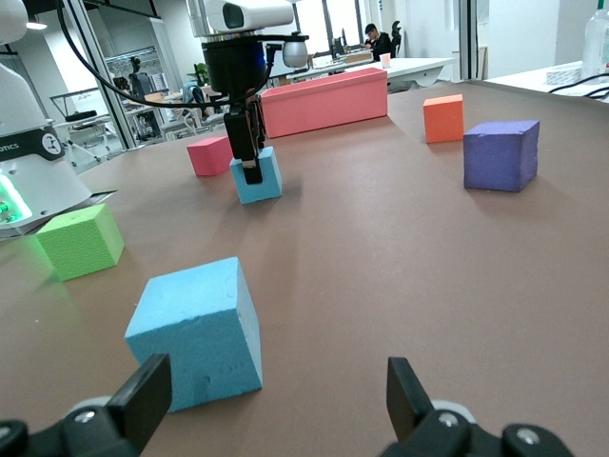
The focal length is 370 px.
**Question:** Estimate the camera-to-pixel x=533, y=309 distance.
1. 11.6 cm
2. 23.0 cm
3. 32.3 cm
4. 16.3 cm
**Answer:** 2.

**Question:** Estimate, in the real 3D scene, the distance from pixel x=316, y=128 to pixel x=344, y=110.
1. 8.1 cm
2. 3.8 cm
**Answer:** 1.

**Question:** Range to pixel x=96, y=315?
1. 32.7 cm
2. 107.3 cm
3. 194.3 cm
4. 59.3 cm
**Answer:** 1.

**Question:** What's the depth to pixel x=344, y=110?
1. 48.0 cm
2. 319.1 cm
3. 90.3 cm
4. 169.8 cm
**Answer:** 3.

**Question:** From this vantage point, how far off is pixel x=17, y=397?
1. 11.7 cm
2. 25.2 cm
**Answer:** 2.

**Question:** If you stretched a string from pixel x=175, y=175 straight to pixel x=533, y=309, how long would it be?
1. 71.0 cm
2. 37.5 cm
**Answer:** 1.

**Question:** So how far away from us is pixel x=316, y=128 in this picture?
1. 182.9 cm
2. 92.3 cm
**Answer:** 2.

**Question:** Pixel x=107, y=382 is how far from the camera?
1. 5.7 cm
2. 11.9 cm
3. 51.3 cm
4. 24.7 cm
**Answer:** 4.

